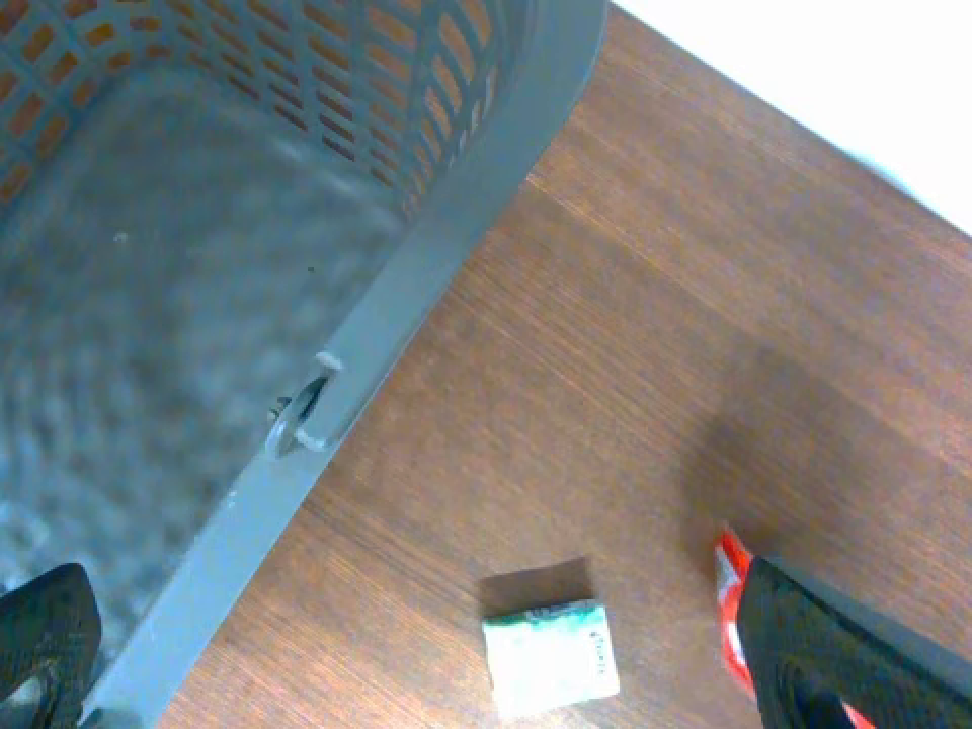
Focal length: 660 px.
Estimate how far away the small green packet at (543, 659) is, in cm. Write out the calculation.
Real size ≈ 7.4 cm
Edges: (491, 670), (610, 647)
Size in pixels = sqrt((610 - 491)^2 + (670 - 647)^2) = 121 px
Distance = focal length * real size / size in pixels = 660 * 7.4 / 121 = 40.4 cm
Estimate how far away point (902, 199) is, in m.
0.462
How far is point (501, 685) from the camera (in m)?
0.397
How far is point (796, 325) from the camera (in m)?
0.450
